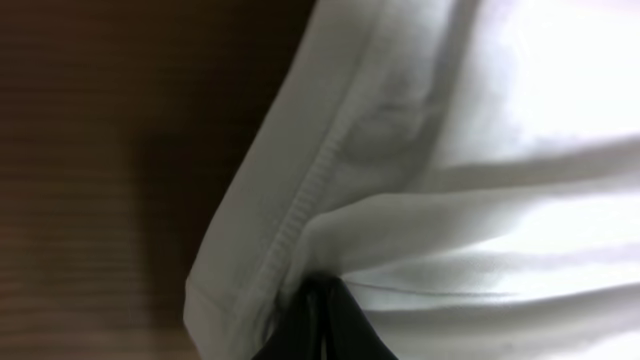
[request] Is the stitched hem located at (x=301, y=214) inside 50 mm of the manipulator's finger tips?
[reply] Yes.
